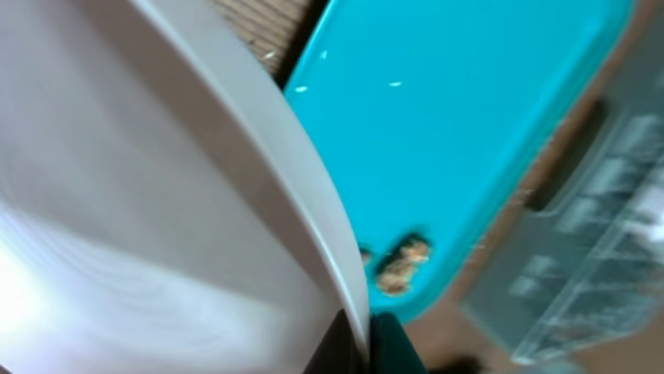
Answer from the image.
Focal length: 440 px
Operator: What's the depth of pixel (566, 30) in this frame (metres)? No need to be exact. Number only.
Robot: 0.38
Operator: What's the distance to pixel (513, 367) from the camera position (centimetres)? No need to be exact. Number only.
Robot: 86
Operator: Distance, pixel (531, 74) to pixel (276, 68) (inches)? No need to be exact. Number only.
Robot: 10
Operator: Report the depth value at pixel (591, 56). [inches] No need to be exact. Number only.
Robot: 16
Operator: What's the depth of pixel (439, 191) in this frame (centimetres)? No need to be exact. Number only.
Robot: 42
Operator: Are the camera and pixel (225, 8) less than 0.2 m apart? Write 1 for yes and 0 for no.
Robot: 0
